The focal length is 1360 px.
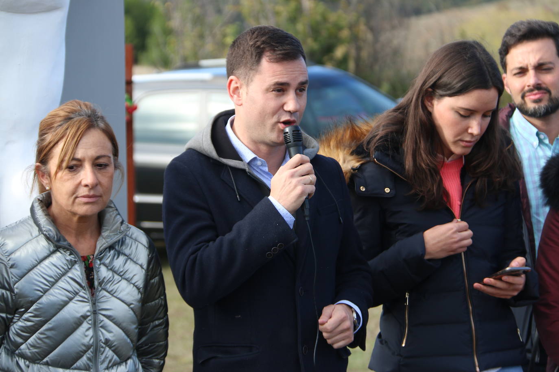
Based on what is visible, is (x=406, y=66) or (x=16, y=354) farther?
(x=406, y=66)

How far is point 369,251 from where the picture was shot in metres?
5.73

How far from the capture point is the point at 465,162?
5.82 m

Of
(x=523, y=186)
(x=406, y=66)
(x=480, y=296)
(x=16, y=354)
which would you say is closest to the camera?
(x=16, y=354)

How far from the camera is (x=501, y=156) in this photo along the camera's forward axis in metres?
5.82

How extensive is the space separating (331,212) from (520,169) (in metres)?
1.29

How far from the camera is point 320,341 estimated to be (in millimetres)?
4816

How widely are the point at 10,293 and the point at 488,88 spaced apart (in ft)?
6.95

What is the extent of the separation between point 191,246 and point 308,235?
48 cm

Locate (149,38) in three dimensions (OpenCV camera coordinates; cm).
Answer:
(-376, -428, 3947)

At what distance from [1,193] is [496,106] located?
6.90ft

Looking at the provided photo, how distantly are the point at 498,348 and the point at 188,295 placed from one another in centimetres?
144

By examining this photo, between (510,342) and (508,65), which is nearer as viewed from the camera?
(510,342)

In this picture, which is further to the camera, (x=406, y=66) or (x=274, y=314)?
(x=406, y=66)

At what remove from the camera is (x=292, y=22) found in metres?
28.7

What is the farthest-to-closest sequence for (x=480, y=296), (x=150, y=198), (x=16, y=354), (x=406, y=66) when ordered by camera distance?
(x=406, y=66) → (x=150, y=198) → (x=480, y=296) → (x=16, y=354)

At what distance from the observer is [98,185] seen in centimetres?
481

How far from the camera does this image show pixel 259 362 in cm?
457

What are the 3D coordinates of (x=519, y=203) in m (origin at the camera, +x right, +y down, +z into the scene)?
(1.03, 0.07, 5.84)

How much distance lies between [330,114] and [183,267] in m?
10.3

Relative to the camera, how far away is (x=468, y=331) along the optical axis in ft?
17.5

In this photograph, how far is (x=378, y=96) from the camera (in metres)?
16.0

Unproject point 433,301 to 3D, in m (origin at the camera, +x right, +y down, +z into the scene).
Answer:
(0.62, 0.46, 5.44)
